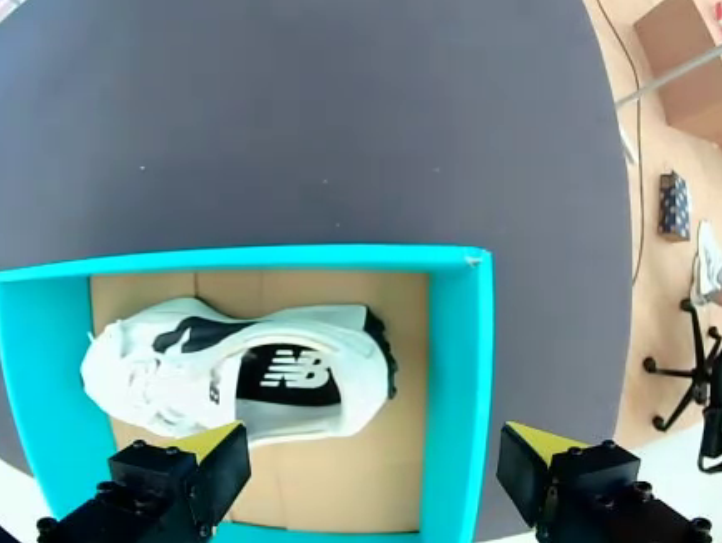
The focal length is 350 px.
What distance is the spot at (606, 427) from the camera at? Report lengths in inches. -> I'd say 12.1in.
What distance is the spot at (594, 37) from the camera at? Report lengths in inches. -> I'd say 11.8in.
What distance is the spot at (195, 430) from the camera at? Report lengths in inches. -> I'd say 8.4in.
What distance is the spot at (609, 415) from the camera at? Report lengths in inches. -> I'd say 12.1in.
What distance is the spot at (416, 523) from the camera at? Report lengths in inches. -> I'd say 12.0in.
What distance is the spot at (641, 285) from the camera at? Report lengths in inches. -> I'd say 41.5in.
